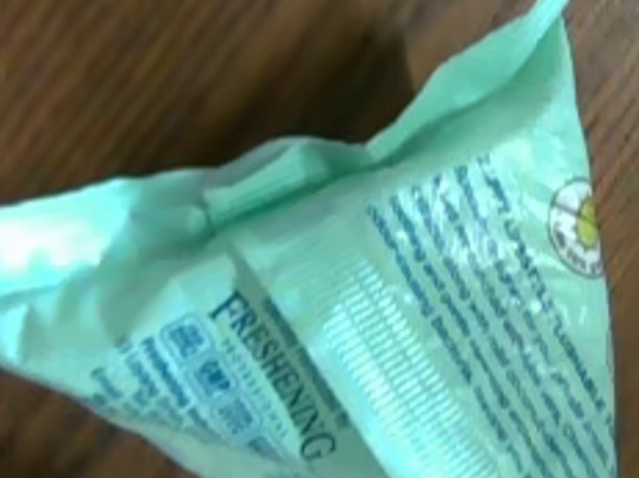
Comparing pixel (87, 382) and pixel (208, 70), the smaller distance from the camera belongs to pixel (87, 382).
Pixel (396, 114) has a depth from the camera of 142 mm.
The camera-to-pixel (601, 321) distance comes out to 108 mm.
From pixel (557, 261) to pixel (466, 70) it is 26 mm.
